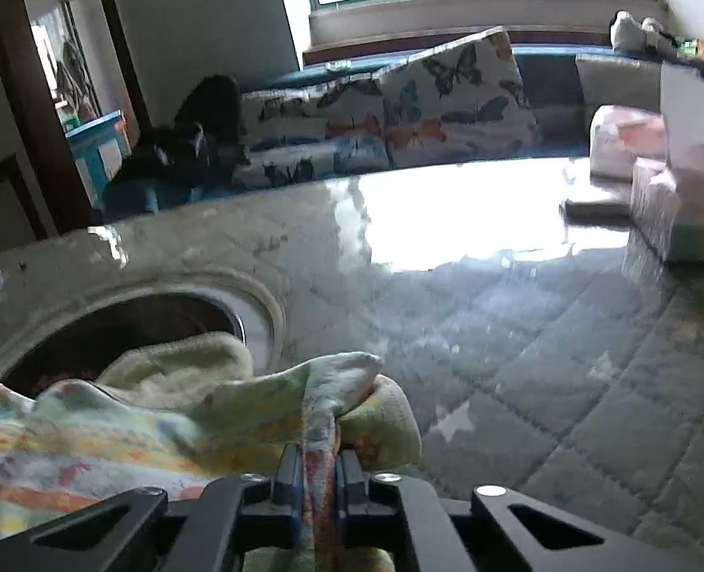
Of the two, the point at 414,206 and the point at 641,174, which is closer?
the point at 641,174

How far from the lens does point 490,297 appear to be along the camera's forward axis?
0.998 ft

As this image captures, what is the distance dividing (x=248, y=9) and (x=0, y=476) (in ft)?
7.04

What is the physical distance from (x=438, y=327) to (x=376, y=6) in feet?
8.32

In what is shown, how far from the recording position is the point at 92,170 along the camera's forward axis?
304.1 cm

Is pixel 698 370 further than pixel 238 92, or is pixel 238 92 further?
pixel 238 92

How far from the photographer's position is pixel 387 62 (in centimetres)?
182.7

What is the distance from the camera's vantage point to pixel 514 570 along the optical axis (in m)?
0.06

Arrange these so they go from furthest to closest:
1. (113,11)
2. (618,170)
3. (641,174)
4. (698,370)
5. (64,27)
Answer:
1. (64,27)
2. (113,11)
3. (618,170)
4. (641,174)
5. (698,370)

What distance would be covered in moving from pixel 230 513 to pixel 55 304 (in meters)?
0.46

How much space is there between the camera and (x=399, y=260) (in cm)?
36.8

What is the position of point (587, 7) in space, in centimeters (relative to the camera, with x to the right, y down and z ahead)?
(133.6, -160.3, 212.5)

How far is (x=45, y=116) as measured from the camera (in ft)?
7.44

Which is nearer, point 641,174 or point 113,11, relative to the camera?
point 641,174

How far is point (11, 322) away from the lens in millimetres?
420

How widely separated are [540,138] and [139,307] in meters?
1.74

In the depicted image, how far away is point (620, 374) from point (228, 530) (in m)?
0.23

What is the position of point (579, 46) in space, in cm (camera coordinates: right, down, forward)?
(104.8, -112.3, 181.8)

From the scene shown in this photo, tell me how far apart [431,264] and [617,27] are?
2095 mm

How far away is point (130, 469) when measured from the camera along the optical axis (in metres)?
0.18

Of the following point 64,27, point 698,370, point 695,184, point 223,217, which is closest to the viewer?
point 698,370

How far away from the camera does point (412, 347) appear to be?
0.898 feet

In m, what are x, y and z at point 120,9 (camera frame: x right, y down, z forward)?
(-1.067, -1.379, 1.831)
